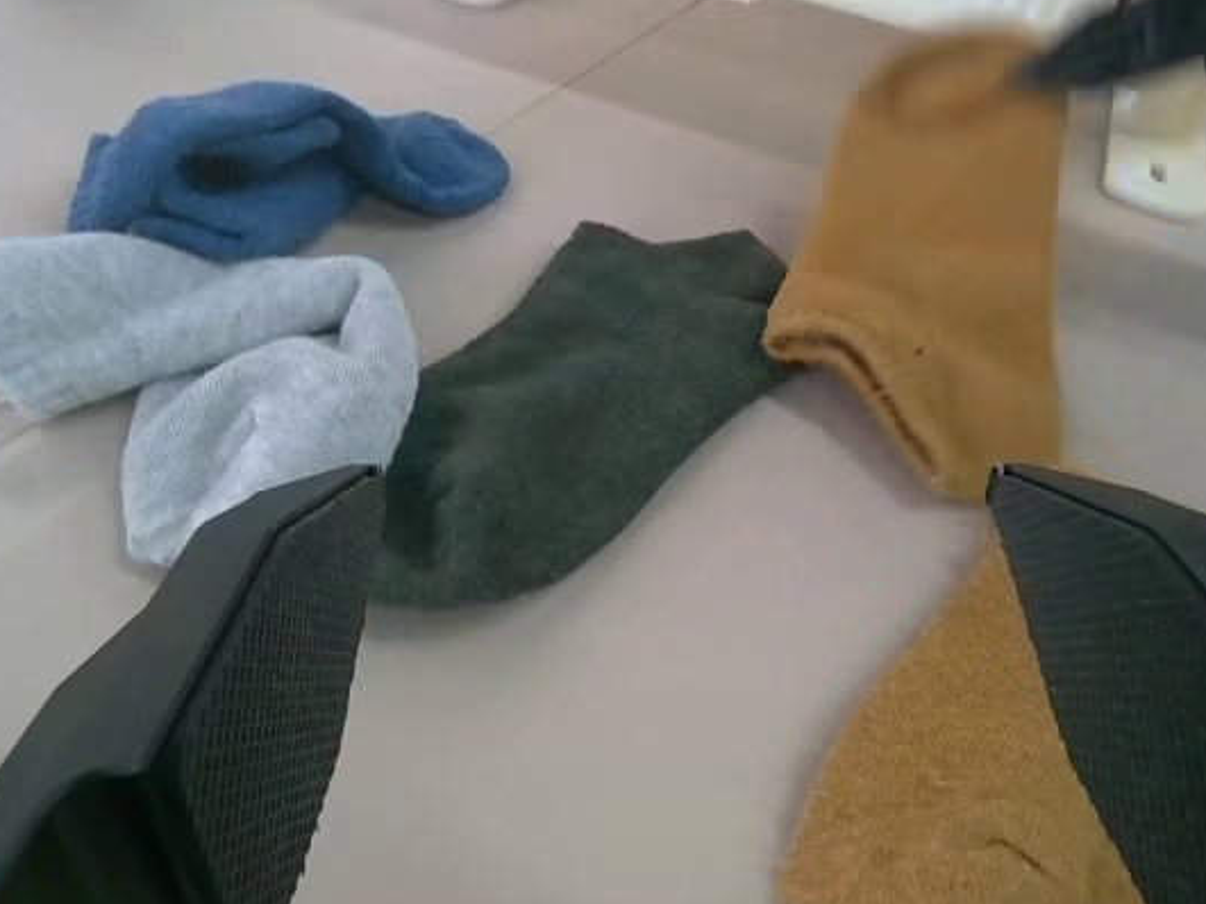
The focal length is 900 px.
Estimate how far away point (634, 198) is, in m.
0.36
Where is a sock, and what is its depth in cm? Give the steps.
Position in the image: (918, 282)
Edge pixels: (794, 264), (1053, 267)
Apparent span = √((1053 - 794)² + (267 - 264)²) = 259 px
Actual span ≈ 8.2 cm
Distance from the camera = focal length × actual span / apparent span = 900 × 8.2 / 259 = 28.5 cm
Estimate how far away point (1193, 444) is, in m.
0.27
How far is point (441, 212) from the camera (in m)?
0.34
